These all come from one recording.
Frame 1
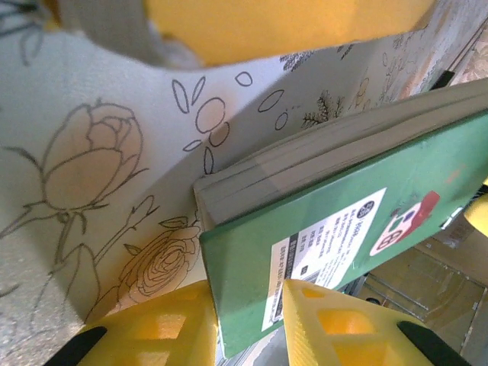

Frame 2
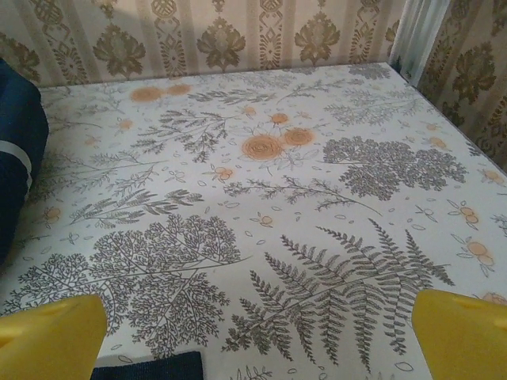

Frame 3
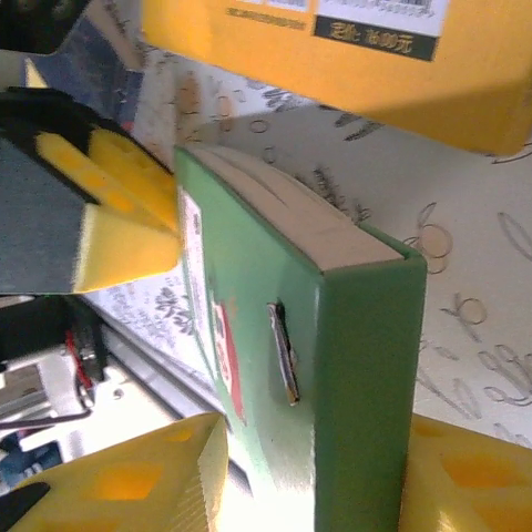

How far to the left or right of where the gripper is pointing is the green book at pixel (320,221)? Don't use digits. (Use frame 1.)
Right by two centimetres.
